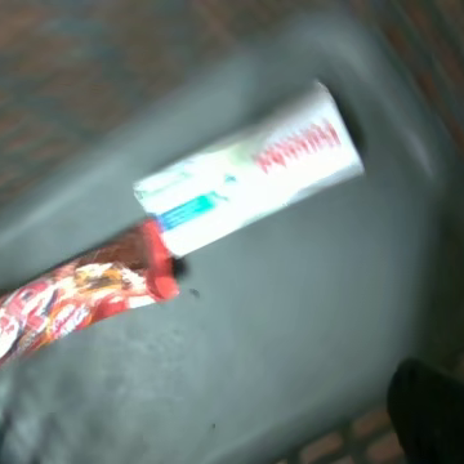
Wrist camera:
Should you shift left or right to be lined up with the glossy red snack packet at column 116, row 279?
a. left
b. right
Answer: a
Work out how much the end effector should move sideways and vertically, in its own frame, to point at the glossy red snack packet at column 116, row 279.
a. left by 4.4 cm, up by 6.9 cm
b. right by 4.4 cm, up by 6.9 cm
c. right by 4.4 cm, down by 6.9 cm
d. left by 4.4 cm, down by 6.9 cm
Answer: d
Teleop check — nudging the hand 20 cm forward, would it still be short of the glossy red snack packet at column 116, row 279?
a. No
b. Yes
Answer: a
